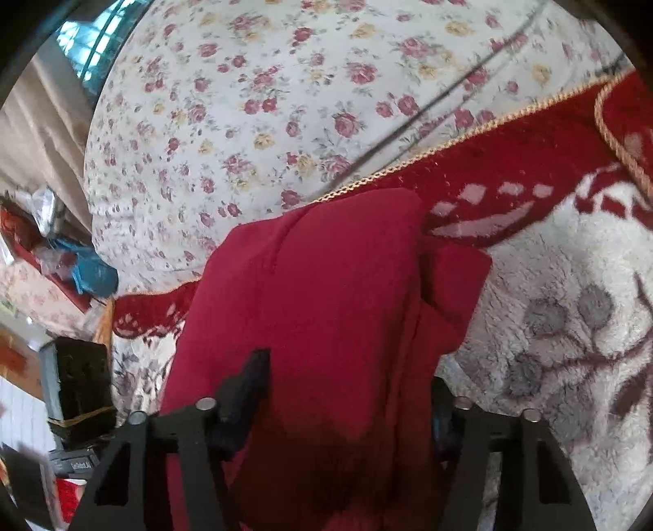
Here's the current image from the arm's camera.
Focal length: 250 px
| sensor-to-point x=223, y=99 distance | 0.244 m |
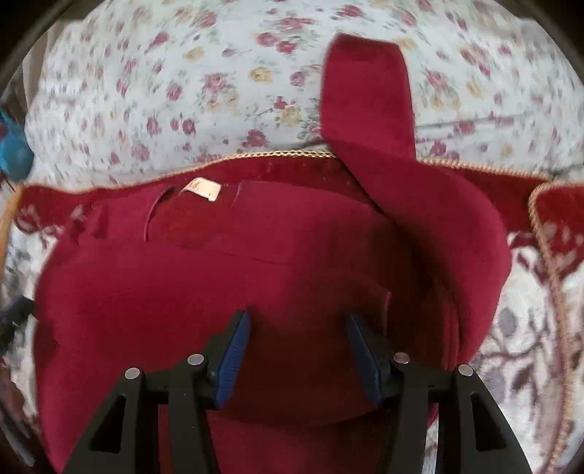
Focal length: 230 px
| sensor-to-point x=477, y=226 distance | 0.091 m |
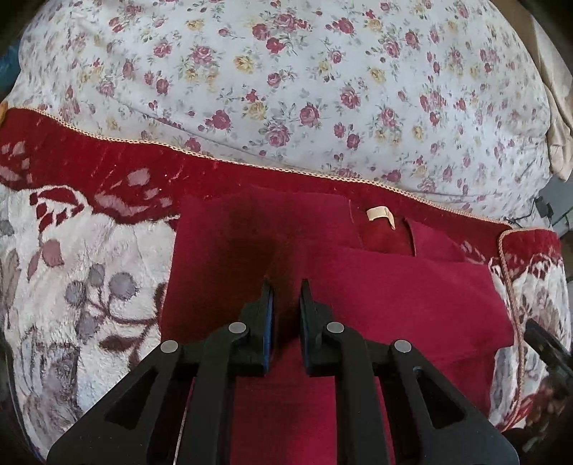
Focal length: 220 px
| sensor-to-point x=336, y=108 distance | 0.243 m |
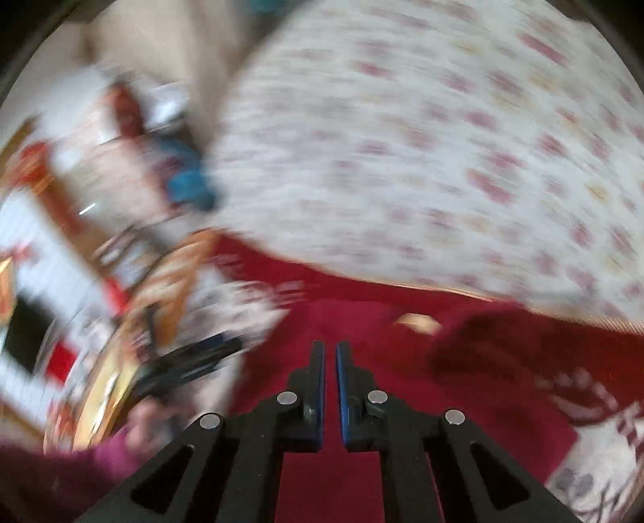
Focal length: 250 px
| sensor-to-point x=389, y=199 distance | 0.330 m |
